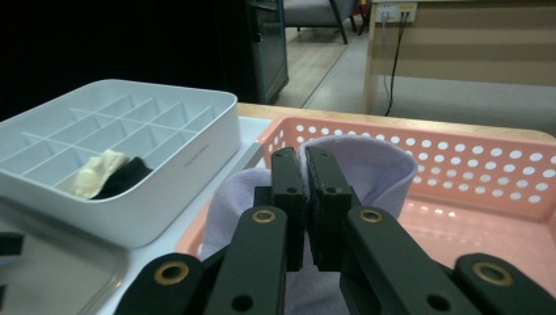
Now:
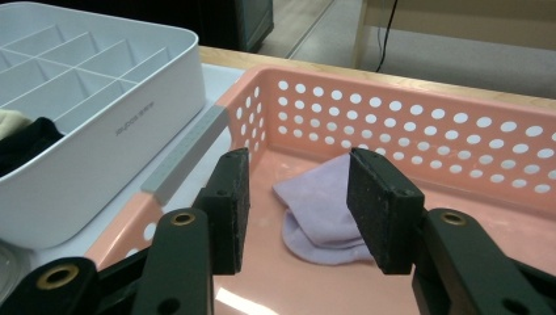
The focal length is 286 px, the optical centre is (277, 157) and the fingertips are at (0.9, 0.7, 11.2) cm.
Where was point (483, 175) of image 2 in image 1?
[469, 188]
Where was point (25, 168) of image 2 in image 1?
[134, 189]
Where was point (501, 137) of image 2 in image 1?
[475, 158]
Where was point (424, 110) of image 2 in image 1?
[416, 142]
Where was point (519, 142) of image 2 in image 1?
[492, 161]
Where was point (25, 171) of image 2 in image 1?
[133, 190]
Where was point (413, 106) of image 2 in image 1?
[408, 139]
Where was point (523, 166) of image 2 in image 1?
[498, 179]
